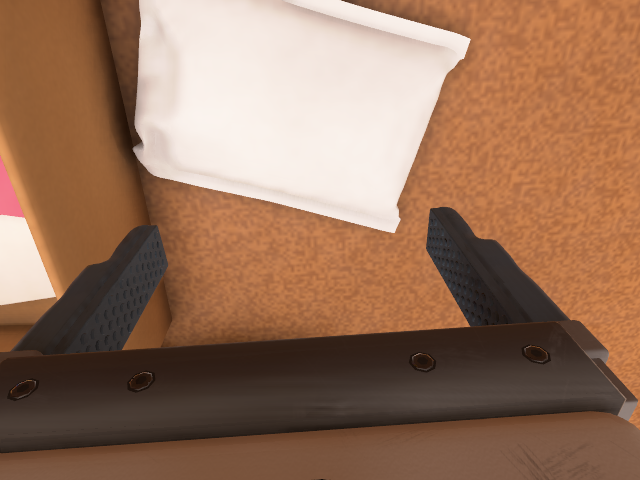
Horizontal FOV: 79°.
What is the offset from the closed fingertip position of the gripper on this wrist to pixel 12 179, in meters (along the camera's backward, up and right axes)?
(-0.084, 0.037, -0.186)

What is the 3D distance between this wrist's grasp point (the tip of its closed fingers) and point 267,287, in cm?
36.2

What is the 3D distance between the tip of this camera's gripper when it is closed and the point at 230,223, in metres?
0.320

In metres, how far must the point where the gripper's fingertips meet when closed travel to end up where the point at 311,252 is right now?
0.329

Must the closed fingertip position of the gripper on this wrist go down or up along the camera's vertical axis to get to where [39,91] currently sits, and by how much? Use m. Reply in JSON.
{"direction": "up", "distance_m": 0.101}

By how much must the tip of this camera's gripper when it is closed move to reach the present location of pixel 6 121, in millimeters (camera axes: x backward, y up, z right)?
(-74, 71, -182)

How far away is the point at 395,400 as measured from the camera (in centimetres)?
6.3

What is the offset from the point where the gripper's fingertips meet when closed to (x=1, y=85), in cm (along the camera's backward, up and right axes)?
(-7.0, 9.2, -18.2)

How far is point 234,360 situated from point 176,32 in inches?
13.57

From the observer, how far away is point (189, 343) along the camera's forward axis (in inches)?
21.86

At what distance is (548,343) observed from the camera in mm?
73

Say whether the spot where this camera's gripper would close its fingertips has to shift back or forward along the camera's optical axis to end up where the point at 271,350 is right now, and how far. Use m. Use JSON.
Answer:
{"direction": "back", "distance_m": 0.089}

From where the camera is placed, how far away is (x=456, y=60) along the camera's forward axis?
1.226 ft

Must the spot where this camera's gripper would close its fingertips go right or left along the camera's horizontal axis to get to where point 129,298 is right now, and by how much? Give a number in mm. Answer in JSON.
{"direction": "left", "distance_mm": 54}

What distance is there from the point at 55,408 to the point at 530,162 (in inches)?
19.41

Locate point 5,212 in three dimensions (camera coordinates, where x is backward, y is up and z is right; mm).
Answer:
(-424, 30, -344)

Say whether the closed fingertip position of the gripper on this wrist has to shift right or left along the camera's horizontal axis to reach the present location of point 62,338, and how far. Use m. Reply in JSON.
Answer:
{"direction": "left", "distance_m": 0.056}

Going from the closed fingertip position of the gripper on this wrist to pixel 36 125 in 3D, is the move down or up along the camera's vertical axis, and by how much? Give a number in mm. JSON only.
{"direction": "up", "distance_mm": 77}

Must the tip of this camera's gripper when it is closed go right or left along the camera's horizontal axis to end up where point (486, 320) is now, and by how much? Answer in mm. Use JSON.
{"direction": "right", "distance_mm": 58}

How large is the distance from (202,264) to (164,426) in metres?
0.450
